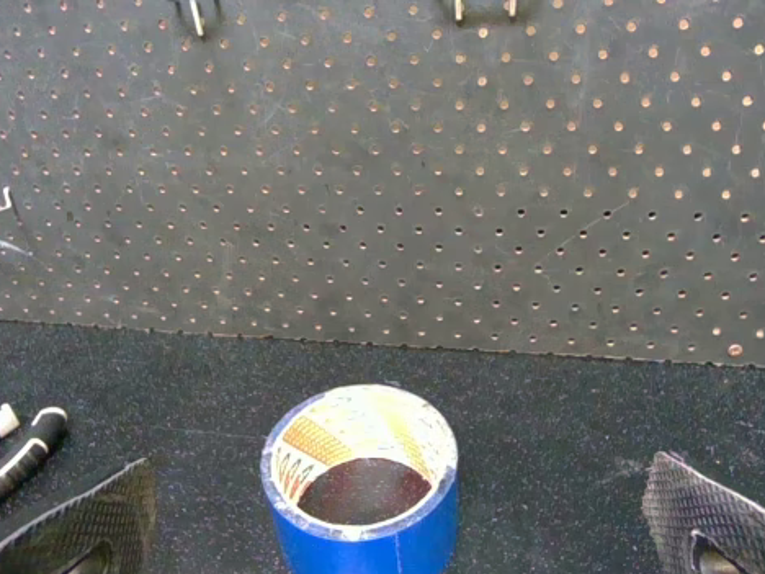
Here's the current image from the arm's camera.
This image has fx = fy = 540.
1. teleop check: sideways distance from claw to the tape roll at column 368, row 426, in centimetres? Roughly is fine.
left 2 centimetres
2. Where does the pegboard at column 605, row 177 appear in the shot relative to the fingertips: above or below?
above
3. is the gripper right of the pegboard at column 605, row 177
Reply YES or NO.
NO
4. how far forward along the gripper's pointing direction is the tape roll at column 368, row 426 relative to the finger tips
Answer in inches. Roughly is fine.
6 inches
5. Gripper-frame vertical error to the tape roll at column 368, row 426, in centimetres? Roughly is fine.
down 12 centimetres
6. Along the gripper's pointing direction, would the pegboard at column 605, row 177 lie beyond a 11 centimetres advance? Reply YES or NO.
YES
